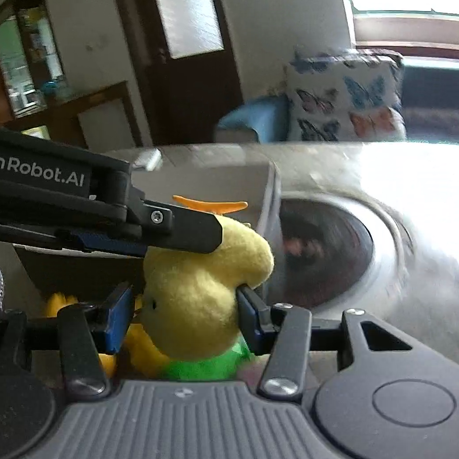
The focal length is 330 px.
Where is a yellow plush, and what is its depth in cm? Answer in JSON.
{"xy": [189, 310], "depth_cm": 12.5}
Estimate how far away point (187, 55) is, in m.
2.401
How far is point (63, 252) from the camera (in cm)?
31.0
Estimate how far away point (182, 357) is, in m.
0.131
